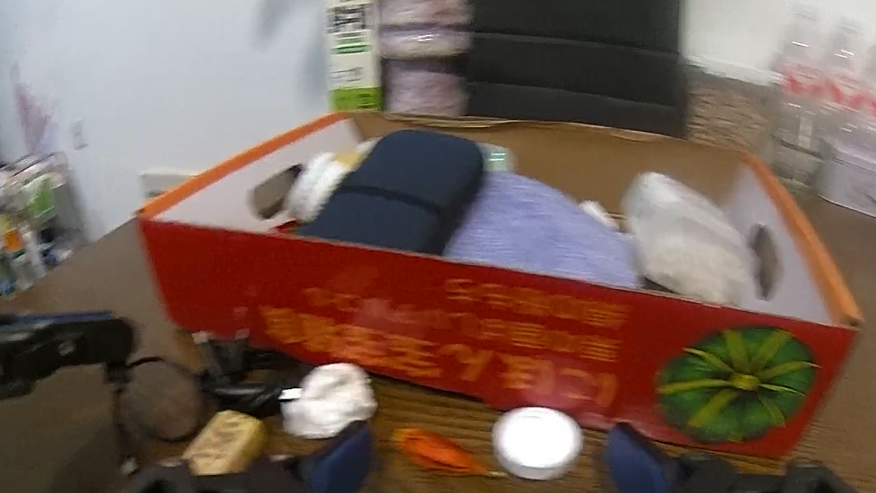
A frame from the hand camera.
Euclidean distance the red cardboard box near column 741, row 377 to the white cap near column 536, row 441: 3in.
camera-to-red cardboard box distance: 6in.
